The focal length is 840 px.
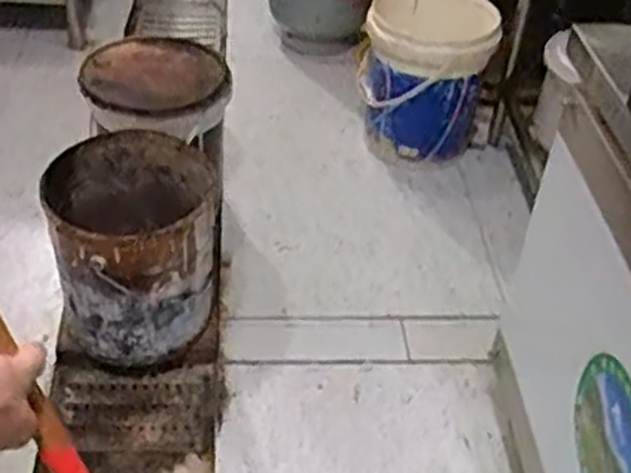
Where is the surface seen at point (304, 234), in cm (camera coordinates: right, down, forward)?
(-2.5, -0.5, 191.0)

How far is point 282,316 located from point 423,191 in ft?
1.74

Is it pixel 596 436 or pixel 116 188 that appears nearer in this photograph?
pixel 596 436

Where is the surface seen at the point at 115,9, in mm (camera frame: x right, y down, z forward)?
(-624, -708, 2627)

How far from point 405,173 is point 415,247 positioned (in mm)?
221

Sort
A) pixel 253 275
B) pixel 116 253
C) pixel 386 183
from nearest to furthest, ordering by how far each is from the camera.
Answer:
pixel 116 253 → pixel 253 275 → pixel 386 183

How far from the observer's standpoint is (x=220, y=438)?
1.49 metres

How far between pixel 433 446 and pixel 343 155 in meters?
0.83

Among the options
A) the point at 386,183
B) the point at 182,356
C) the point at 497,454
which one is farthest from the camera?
the point at 386,183

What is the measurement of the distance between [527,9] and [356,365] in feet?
3.14

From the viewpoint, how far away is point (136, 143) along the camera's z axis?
152.2 centimetres

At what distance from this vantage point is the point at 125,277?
1.37m

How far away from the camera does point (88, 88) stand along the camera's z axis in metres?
1.61

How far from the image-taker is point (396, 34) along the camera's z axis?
1.84 metres

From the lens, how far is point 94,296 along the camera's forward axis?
1388mm

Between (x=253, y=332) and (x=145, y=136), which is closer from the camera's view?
(x=145, y=136)

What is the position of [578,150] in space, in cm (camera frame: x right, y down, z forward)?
(34.1, -11.1, 109.7)

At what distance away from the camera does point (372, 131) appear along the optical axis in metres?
2.10

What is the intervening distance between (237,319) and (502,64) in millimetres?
955

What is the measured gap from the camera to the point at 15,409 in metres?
0.61

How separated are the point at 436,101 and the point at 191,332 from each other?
0.82 meters

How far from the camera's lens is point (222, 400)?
1534mm
